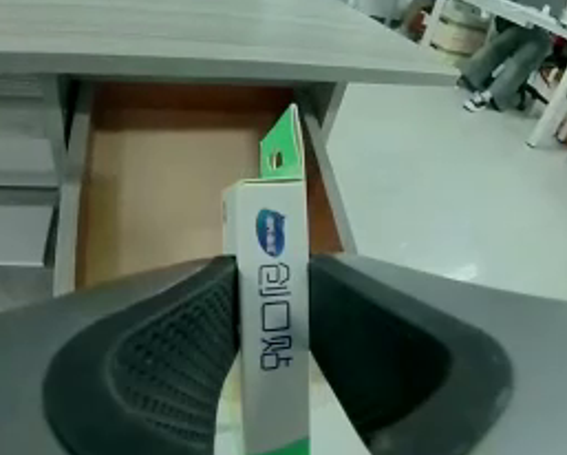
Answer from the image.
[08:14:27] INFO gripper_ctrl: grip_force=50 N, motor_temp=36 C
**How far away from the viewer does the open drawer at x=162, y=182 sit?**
Around 27.5 cm.

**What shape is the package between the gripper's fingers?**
A long, narrow rectangular box.

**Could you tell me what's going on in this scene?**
A gripper with two dark, textured fingers is holding a slim white box with green parts and Chinese writing, its top flap open. Behind it, a drawer is pulled out beneath a grey desktop. In the background, a seated person's legs and sneakers can be seen on a pale, shiny floor.

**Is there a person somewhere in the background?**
Yes, partly visible.

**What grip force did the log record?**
The log recorded a grip force of 50 N.

